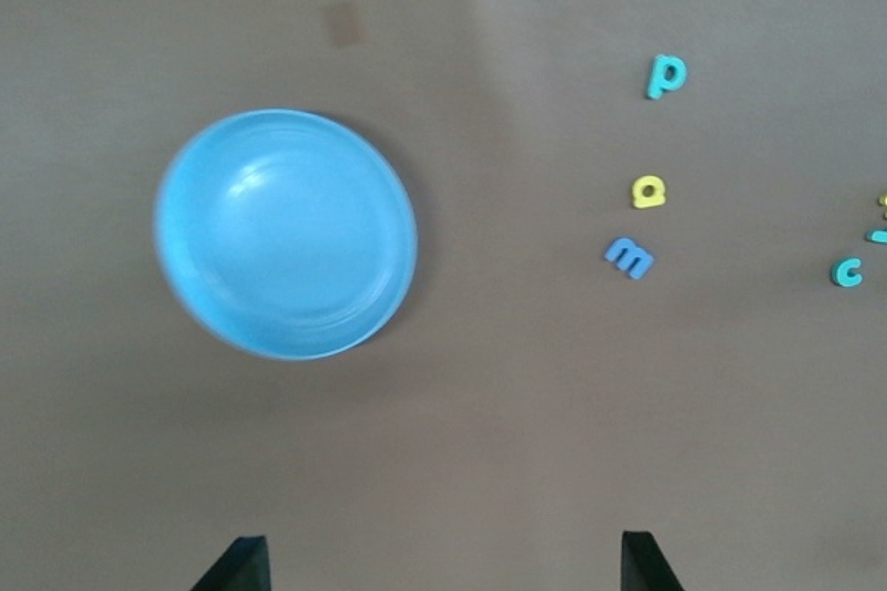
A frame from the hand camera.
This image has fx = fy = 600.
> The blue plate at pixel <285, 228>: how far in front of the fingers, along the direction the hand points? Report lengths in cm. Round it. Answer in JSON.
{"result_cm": 33}
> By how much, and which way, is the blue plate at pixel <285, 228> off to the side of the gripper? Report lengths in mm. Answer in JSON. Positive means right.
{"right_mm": -153}
